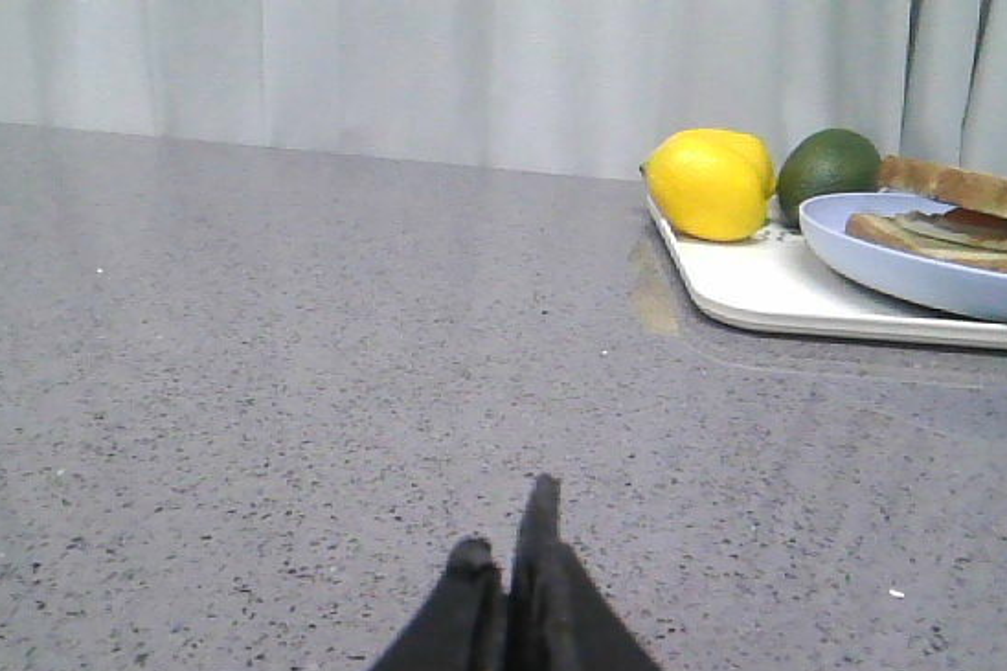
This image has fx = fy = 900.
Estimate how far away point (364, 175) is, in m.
0.696
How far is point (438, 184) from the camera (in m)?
0.692
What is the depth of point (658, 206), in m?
0.587
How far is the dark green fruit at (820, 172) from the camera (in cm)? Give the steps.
Real size ≈ 7.1 cm
Endpoints: (776, 193), (875, 148)
Apparent size = sqrt((875 - 776)^2 + (193 - 148)^2) = 109 px
Distance = focal length * real size / apparent size = 900 * 7.1 / 109 = 58.6 cm
